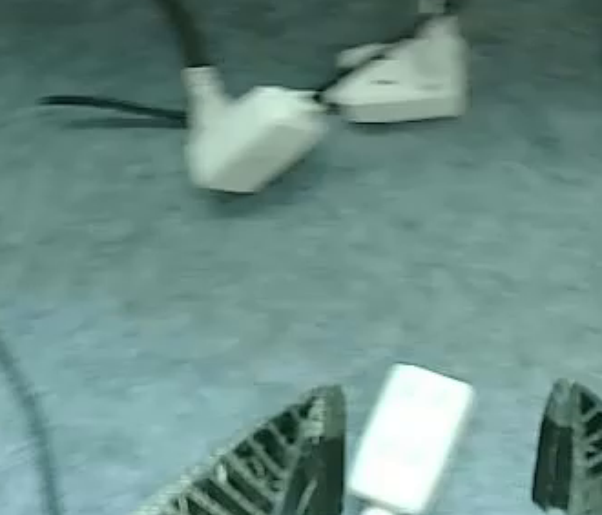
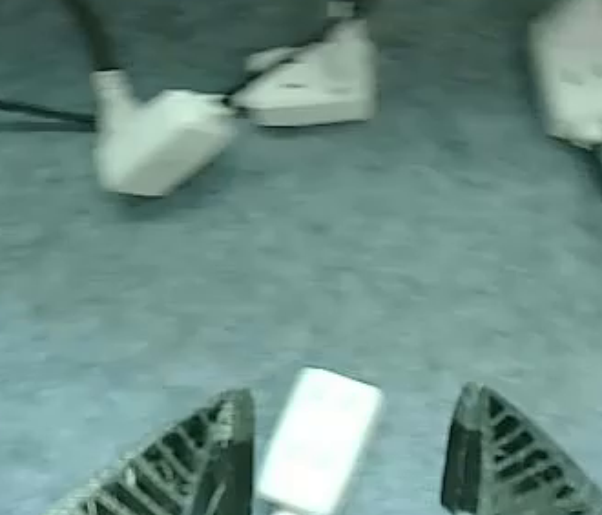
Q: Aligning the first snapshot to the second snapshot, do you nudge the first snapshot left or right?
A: Left.
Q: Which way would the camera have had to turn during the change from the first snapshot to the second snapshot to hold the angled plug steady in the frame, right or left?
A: Left.
